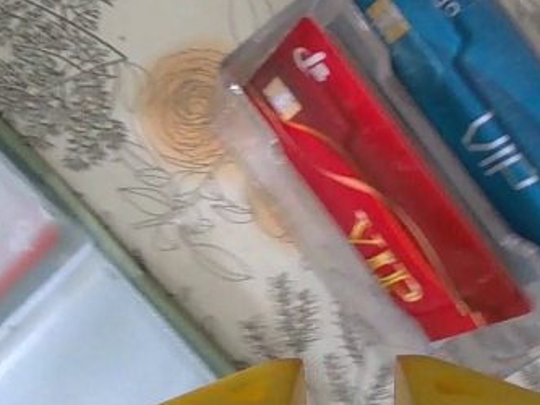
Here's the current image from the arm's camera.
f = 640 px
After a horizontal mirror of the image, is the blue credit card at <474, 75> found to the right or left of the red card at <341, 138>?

left

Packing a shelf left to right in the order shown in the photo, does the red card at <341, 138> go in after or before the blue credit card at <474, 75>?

before

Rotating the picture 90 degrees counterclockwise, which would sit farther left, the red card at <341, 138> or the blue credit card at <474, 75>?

the blue credit card

